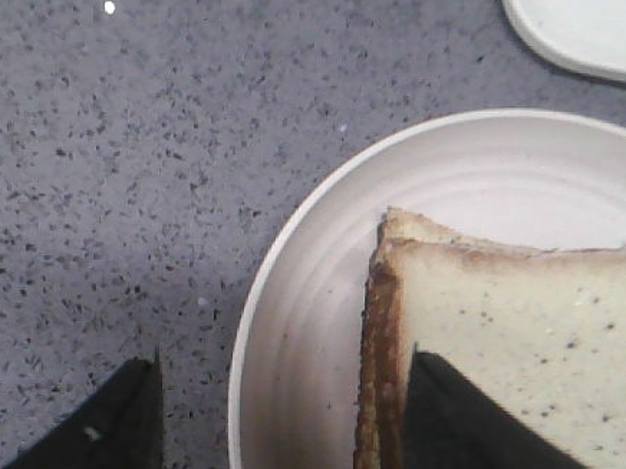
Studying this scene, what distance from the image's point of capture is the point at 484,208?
0.24 m

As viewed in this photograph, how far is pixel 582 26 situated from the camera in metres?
0.29

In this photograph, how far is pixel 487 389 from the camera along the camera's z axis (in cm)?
18.0

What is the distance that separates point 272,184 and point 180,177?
0.104ft

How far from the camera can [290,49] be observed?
264mm

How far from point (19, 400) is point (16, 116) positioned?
3.72 inches

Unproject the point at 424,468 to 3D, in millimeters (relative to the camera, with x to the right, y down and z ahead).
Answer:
(17, 36, 109)

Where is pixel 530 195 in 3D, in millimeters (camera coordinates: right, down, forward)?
(76, -13, 250)

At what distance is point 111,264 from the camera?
0.22 meters

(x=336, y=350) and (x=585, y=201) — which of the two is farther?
(x=585, y=201)

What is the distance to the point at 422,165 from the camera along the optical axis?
23.7cm

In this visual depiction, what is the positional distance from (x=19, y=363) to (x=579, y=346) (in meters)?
0.16

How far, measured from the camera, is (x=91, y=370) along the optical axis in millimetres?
210

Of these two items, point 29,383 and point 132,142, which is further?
point 132,142

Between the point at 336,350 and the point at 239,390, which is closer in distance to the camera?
the point at 239,390

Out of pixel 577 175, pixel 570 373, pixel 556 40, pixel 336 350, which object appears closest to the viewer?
pixel 570 373

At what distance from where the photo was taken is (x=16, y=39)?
0.24 m

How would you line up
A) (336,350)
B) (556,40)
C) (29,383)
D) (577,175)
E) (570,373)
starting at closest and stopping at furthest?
1. (570,373)
2. (29,383)
3. (336,350)
4. (577,175)
5. (556,40)

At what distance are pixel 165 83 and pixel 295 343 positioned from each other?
0.10 m

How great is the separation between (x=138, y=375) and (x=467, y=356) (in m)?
0.10

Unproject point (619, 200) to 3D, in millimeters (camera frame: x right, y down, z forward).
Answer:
(106, -12, 252)

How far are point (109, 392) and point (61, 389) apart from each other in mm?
119

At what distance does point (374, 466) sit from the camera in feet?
0.61
